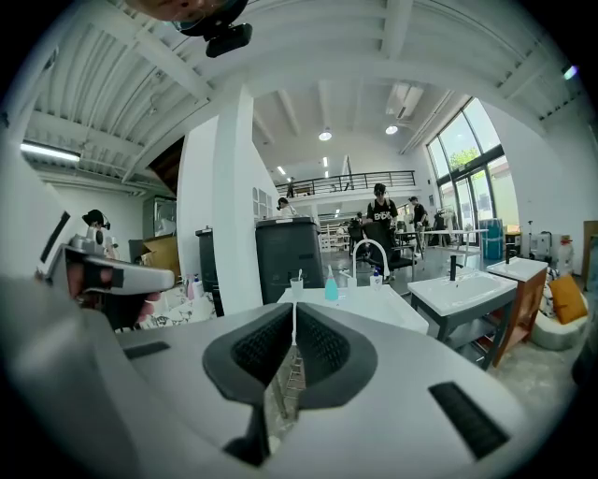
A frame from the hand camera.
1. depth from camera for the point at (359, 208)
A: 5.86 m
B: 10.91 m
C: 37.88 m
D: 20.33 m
A
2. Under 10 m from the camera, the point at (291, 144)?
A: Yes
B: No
A
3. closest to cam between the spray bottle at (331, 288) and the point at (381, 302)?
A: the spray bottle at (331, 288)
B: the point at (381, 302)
B
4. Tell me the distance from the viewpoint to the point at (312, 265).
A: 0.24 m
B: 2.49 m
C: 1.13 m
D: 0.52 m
C
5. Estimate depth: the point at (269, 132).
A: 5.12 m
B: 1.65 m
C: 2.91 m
A
